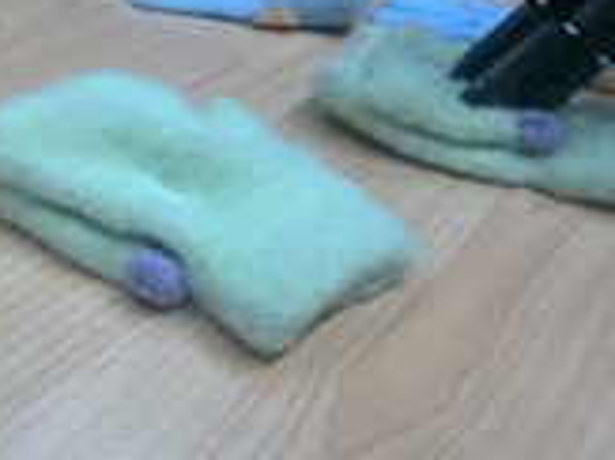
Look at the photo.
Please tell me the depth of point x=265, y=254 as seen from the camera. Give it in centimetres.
19
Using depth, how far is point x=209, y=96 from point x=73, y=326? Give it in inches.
5
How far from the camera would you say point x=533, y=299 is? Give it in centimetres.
23
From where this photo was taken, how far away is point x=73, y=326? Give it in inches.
7
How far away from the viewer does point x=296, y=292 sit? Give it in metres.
0.19
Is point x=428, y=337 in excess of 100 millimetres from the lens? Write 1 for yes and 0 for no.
1
